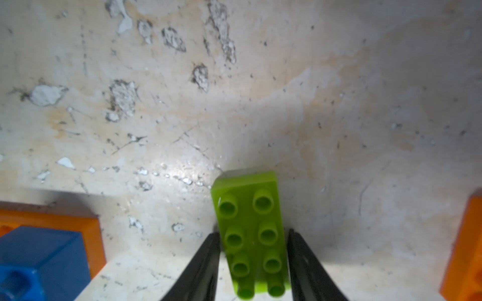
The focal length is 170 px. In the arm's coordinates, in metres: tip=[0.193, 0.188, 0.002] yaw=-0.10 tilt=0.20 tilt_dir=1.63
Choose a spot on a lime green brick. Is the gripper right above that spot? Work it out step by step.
Lime green brick: pixel (248, 208)
Where the gripper would land: (248, 243)
Error right in the picture ~ 0.000 m
Error up in the picture ~ 0.029 m
Picture right, in the arm's axes = (cos(yaw), sin(yaw)) = (cos(-0.10), sin(-0.10)) = (0.995, -0.100)
Picture up, in the arm's axes = (-sin(yaw), cos(yaw)) = (0.100, 0.995)
Move = error right * picture right + error up * picture up = 0.000 * (0.995, -0.100) + 0.029 * (0.100, 0.995) = (0.003, 0.029) m
Target = tip + move = (0.193, 0.188) + (0.003, 0.029) = (0.196, 0.217) m
Distance to move = sqrt(0.003**2 + 0.029**2) = 0.029 m
Lined up (within 0.02 m)? 0.029 >= 0.02, so no
